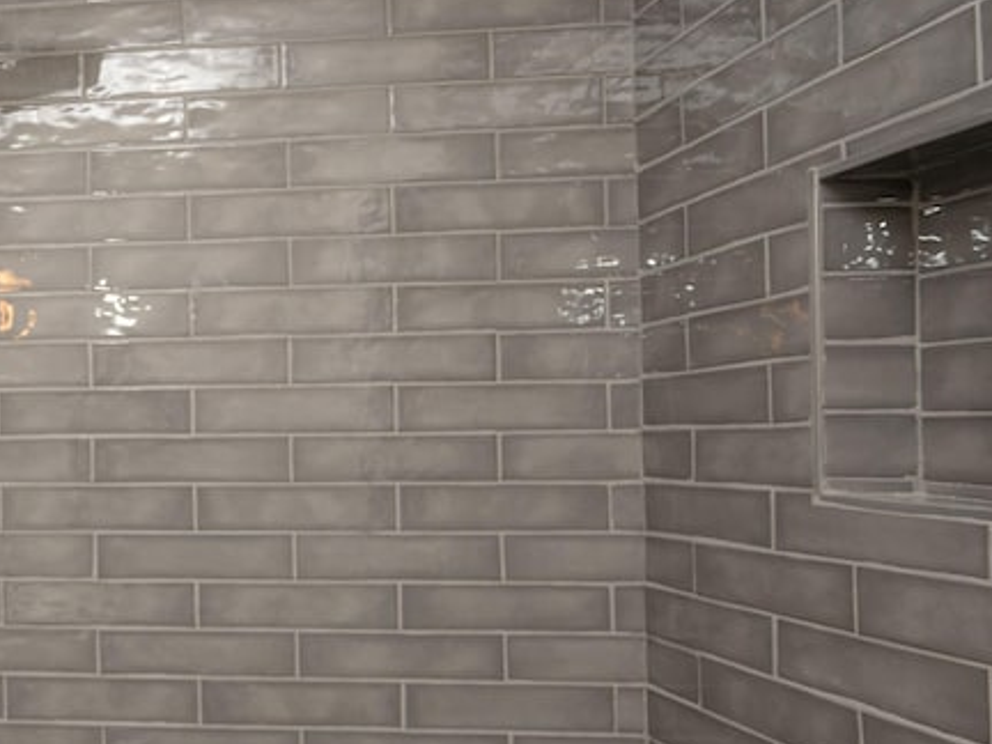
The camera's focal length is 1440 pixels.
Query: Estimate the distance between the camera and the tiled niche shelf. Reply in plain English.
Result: 1.45 m from the camera.
